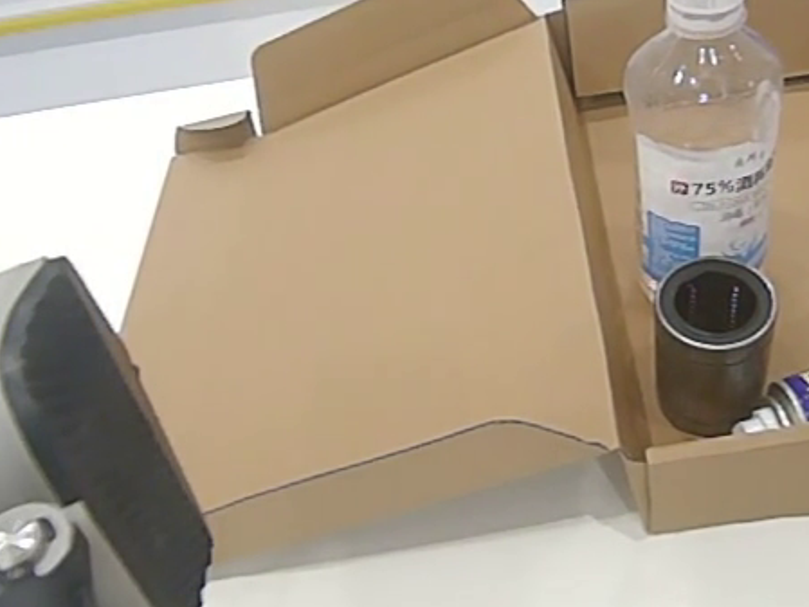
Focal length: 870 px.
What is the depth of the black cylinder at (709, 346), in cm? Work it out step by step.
True size ≈ 4.5 cm
Opposite edges: (656, 346), (768, 346)
Size in pixels = 768 - 656 = 112 px
Depth = focal length · true size / size in pixels = 870 · 4.5 / 112 = 35.0 cm
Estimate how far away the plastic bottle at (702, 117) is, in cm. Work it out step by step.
True size ≈ 6.1 cm
Opposite edges: (631, 125), (779, 110)
Size in pixels = √((779 - 631)² + (125 - 110)²) = 149 px
Depth = focal length · true size / size in pixels = 870 · 6.1 / 149 = 35.6 cm
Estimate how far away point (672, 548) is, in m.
0.369
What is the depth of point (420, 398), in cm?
37.3
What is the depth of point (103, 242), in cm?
53.6
